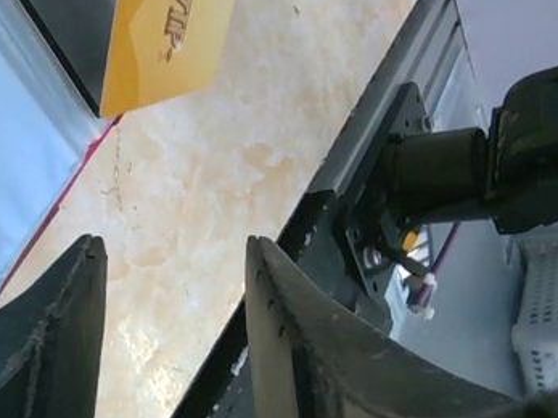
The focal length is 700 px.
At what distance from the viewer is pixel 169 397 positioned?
0.921 feet

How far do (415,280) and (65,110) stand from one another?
374 millimetres

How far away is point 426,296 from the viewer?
55.6cm

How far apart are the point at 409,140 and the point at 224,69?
19.4cm

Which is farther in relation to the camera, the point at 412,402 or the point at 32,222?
the point at 32,222

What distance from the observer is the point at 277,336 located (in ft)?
0.32

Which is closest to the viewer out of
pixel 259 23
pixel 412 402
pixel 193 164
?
pixel 412 402

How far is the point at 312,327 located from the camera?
0.10 m

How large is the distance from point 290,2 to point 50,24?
211 millimetres

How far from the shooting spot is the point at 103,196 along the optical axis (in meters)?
0.25

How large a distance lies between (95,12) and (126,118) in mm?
45

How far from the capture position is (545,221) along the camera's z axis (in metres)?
0.44

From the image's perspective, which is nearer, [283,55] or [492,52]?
[283,55]

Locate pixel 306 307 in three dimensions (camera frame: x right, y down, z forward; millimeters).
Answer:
(3, 14, 104)

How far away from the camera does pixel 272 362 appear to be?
0.10 m

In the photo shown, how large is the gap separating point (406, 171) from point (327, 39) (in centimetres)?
10.3

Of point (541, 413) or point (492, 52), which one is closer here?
point (541, 413)

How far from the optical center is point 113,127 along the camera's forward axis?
25.8 centimetres

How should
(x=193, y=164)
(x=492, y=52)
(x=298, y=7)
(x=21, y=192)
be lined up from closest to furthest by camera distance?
1. (x=21, y=192)
2. (x=193, y=164)
3. (x=298, y=7)
4. (x=492, y=52)

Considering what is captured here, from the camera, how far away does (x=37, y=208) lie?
8.34 inches

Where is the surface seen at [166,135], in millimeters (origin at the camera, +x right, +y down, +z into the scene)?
(-48, -31, 290)

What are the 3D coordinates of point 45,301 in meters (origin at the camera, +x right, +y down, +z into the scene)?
(-0.035, 0.014, 0.101)

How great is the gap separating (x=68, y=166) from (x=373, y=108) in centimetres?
32.0
